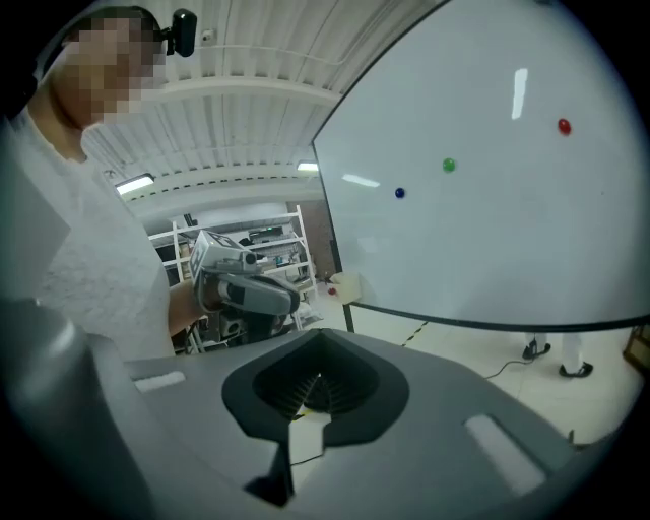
The distance from the camera to pixel column 201, row 216 is 2.854 m.
Pixel column 233, row 304 and pixel column 201, row 216 sit about 3.900 m from each other.
From the viewpoint of this photo, pixel column 233, row 304 is 0.174 m away.
From the camera, pixel column 201, row 197 is more distant than pixel column 403, row 213 by 1.633 m.
Weighing pixel column 338, row 203 against pixel column 189, row 302 for camera distance, the nearer is pixel column 189, row 302.
The camera is separated from pixel column 312, row 122 by 1.632 m.
distance from pixel column 201, row 197 to pixel column 189, row 302 is roughly 2.822 m
Pixel column 312, row 122 and pixel column 403, row 213 sit about 2.077 m from each other.
